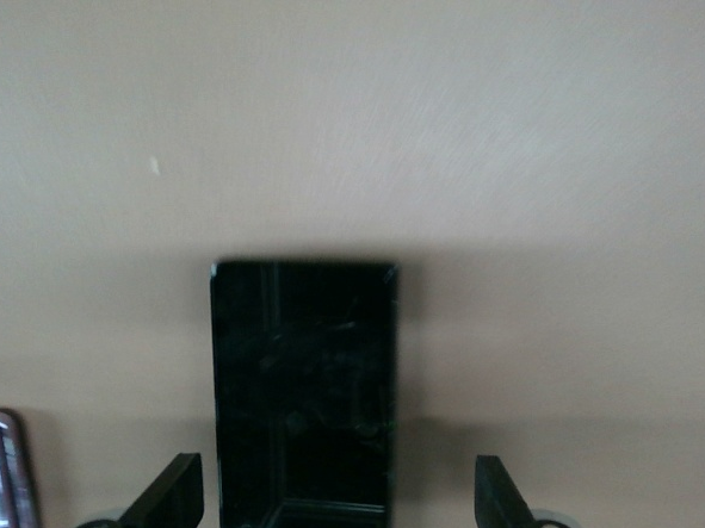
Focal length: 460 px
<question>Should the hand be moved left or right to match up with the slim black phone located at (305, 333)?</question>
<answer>left</answer>
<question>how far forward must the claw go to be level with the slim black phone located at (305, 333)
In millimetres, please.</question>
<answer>about 7 millimetres</answer>
